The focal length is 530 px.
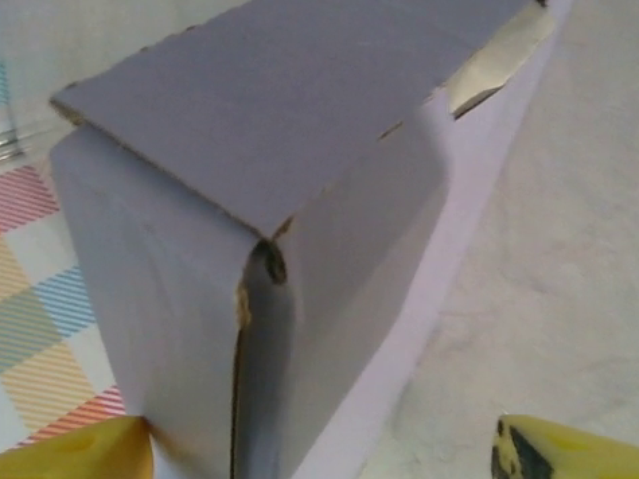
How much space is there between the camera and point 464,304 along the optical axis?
214mm

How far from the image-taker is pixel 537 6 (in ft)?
0.347

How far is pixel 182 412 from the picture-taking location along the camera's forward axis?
7.8cm

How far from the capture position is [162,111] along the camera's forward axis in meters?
0.064

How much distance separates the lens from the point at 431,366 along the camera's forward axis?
9.77 inches

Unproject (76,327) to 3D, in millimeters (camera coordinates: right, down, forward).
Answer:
(-332, 120, 713)

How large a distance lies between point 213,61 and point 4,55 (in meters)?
0.640

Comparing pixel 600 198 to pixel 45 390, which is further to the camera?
pixel 45 390

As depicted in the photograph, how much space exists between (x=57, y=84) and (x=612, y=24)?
48.3 cm

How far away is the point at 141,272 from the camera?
6.2 centimetres

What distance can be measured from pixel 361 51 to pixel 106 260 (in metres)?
0.047

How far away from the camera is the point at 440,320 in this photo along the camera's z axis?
229mm

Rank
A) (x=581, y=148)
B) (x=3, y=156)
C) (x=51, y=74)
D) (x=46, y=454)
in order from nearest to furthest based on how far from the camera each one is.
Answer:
1. (x=46, y=454)
2. (x=581, y=148)
3. (x=51, y=74)
4. (x=3, y=156)

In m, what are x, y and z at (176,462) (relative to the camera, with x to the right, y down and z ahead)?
(-0.025, 0.040, 0.093)

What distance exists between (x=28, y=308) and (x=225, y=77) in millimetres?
743

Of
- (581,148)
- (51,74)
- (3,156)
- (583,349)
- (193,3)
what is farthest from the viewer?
(3,156)

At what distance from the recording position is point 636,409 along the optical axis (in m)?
0.175

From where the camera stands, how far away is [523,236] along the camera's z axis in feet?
0.588

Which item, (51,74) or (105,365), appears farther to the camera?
(105,365)

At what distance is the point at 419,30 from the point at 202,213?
0.171 ft

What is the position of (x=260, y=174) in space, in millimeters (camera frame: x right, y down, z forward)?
(-7, -7, 58)

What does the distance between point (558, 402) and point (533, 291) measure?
0.048 meters

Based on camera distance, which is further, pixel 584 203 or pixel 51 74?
pixel 51 74
